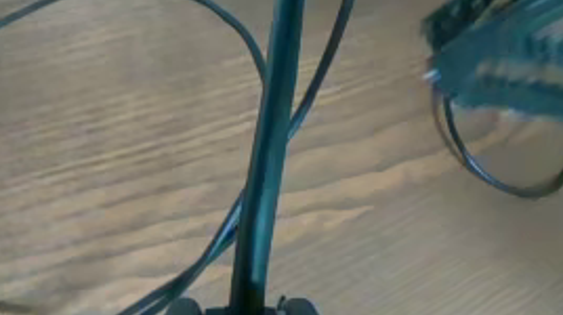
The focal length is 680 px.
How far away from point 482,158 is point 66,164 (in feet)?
0.997

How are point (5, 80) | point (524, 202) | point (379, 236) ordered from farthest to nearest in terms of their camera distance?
1. point (524, 202)
2. point (379, 236)
3. point (5, 80)

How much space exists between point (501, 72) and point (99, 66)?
26.7 centimetres

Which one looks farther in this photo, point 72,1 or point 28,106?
point 72,1

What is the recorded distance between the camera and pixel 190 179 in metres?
0.416

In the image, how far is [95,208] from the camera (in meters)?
0.386

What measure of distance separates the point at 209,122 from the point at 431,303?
18.7 centimetres

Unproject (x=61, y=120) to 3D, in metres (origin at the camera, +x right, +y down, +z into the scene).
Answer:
(-0.129, -0.022, 0.393)

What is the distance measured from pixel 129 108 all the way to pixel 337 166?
0.473 feet

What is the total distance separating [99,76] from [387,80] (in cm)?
21.3

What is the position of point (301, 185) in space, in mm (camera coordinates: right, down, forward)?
(12, 17, 448)

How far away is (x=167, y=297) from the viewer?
15.26 inches

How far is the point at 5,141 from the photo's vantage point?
1.231 feet

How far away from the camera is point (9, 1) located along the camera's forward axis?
402mm

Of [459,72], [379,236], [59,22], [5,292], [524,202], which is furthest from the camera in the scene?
[524,202]

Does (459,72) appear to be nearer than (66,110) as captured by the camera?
Yes

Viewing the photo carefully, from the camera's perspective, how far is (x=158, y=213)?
1.314 feet

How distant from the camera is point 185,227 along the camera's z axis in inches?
15.96

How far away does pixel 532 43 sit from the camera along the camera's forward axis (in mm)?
214

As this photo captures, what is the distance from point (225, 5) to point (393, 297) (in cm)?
22.5

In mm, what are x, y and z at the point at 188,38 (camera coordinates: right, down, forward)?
(-63, -79, 447)

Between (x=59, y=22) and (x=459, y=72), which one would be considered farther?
(x=59, y=22)

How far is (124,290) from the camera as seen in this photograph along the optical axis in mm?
378
